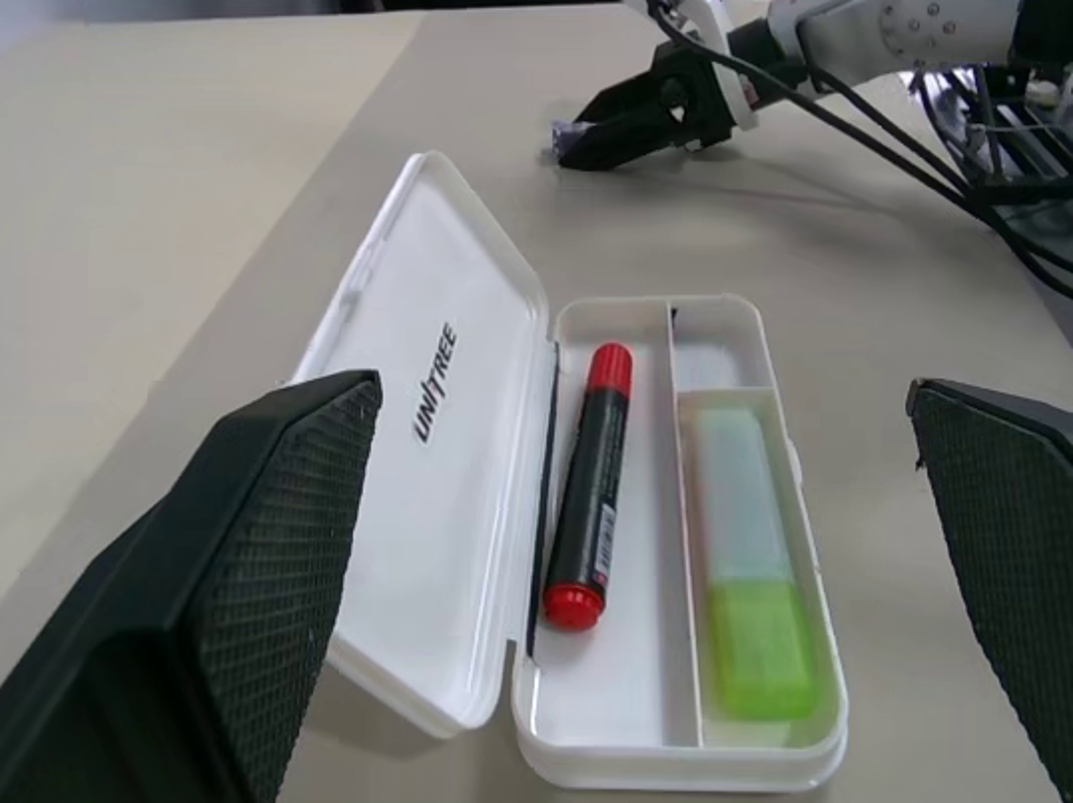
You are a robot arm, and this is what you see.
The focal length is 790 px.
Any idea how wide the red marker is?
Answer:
About 0.6 in
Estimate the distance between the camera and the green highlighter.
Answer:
About 9.1 in
